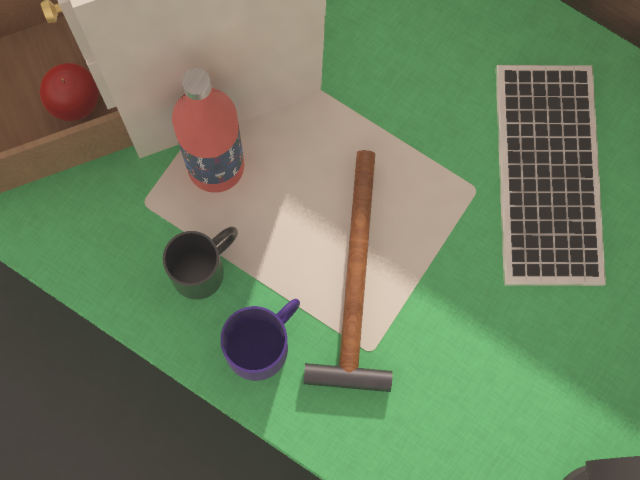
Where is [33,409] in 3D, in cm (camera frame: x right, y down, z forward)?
(-52.6, 31.1, 209.5)

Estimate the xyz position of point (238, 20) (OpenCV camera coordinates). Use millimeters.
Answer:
(-87, -235, 1223)

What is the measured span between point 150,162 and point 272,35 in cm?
30.4

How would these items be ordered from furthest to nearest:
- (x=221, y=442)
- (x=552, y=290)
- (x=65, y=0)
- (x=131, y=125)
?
(x=221, y=442)
(x=552, y=290)
(x=131, y=125)
(x=65, y=0)

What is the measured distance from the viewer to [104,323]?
146.0 centimetres

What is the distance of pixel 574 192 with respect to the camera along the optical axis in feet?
4.915

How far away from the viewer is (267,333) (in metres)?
1.457

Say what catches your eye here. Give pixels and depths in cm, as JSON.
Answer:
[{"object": "mug", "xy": [257, 340], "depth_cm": 145.4}, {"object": "bottle", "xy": [208, 134], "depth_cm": 130.3}]

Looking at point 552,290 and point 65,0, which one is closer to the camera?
point 65,0

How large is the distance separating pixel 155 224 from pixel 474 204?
1.377 feet

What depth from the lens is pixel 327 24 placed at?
5.124 feet

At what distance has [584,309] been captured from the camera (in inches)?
58.12

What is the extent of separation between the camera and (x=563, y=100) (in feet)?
5.002

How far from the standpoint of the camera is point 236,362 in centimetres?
144.7

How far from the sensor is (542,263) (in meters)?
1.475

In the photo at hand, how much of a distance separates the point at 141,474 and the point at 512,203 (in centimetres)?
94.5

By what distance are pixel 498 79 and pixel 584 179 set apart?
0.177 metres
